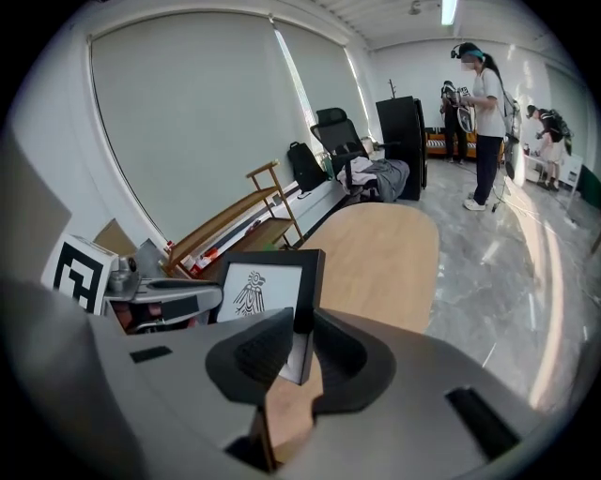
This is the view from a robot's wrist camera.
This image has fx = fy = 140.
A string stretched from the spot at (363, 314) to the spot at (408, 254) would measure 0.257 m.
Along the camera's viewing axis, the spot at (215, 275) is 0.700 m out.
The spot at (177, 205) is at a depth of 0.766 m.
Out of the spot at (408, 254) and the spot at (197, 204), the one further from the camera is the spot at (197, 204).
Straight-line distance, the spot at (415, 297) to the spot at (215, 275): 0.875 m.
